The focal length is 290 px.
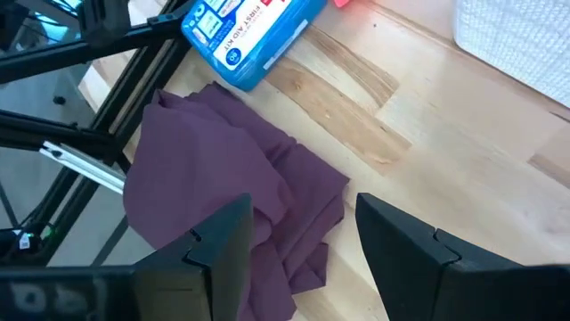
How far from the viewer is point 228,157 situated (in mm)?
256

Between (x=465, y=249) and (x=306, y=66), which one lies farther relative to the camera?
(x=306, y=66)

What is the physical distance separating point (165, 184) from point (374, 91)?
0.241 metres

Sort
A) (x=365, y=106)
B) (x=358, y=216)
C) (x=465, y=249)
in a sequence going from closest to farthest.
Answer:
(x=465, y=249) < (x=358, y=216) < (x=365, y=106)

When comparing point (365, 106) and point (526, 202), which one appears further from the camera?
point (365, 106)

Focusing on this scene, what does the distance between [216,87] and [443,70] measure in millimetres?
268

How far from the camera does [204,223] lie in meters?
0.078

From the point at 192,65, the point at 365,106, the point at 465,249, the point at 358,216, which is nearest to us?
the point at 465,249

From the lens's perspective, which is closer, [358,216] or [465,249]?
[465,249]

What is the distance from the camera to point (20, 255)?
0.472 meters

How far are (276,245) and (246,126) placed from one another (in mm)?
136

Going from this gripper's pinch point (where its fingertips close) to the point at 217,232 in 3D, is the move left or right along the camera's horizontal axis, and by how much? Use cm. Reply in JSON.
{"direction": "left", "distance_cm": 2.7}

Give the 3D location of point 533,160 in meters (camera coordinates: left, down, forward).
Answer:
(-0.212, -0.001, 0.243)

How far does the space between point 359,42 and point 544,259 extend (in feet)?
0.864

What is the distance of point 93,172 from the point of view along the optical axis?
15.45 inches

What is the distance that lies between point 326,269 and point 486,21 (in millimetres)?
272

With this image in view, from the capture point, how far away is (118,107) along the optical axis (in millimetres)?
453

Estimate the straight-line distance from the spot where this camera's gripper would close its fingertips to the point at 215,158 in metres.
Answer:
0.167

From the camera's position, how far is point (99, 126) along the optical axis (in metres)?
0.450

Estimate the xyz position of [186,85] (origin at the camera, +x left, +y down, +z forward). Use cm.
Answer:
(14.4, -11.3, 42.6)

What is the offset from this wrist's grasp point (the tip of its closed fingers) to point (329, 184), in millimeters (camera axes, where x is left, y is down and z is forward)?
(-32, 3, 168)

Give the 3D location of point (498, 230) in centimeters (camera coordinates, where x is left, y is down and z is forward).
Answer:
(-18.5, 6.0, 24.7)

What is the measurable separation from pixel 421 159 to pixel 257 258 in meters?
0.183

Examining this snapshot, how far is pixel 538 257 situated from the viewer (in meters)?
0.234

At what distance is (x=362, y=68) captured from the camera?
31.7cm

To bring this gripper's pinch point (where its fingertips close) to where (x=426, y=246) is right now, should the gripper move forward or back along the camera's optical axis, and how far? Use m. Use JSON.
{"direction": "back", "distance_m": 0.043}

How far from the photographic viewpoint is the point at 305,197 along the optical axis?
27.7 cm
